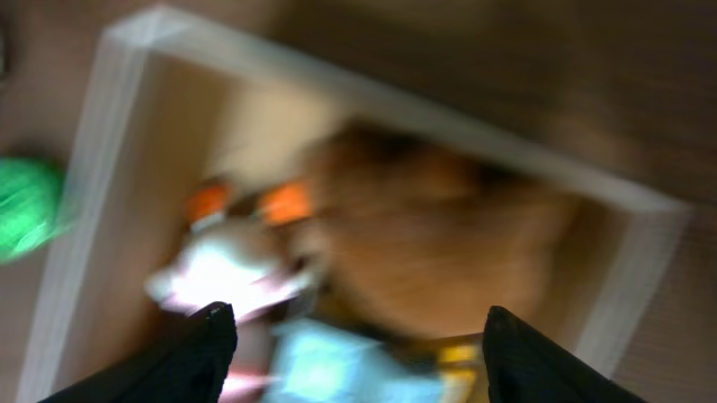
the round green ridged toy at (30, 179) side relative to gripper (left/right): left
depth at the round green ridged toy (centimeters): 20.6
